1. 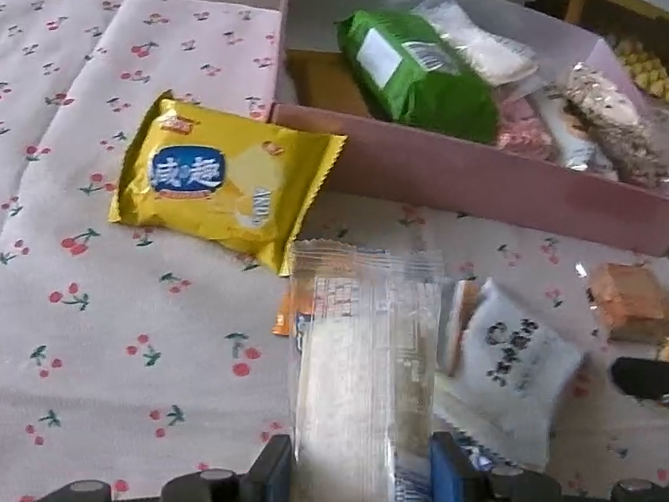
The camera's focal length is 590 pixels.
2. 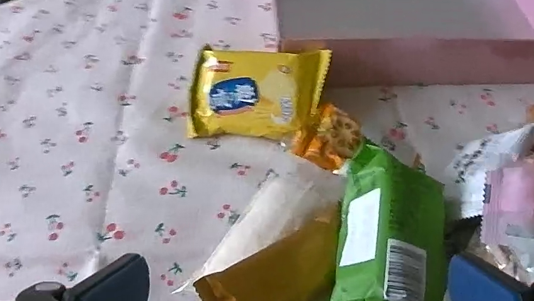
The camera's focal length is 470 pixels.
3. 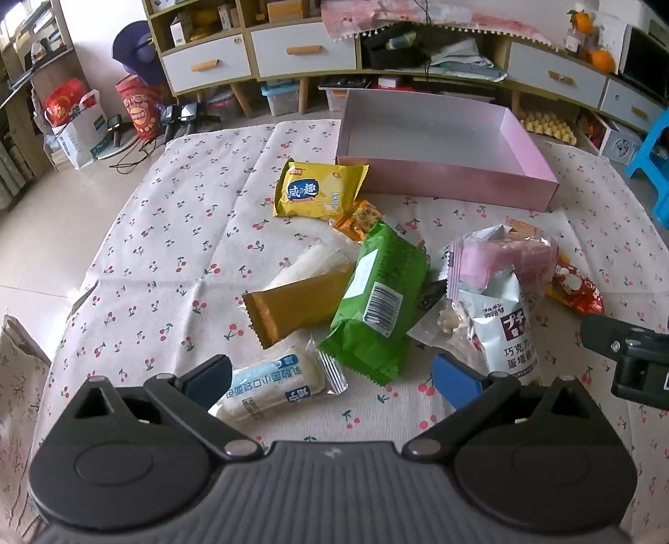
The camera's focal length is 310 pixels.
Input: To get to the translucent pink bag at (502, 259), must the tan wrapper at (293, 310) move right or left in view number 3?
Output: right
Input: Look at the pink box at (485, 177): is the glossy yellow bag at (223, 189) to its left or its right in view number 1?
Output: left
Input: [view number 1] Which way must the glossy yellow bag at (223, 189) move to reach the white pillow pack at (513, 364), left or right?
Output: right
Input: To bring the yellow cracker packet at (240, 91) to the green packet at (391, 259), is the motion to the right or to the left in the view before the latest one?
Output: right
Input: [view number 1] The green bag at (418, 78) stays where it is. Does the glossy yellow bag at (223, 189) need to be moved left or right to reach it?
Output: right
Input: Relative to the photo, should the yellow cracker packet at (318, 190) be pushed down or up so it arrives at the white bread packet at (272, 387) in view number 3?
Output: down
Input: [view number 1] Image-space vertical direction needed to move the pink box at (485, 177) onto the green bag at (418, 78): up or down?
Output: up
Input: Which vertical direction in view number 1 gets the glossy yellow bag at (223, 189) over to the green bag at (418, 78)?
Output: up
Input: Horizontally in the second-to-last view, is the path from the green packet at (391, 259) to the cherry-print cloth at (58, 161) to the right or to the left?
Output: left
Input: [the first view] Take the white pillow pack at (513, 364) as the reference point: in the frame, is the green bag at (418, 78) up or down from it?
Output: up
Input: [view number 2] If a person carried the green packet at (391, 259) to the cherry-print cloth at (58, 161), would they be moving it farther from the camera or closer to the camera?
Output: farther
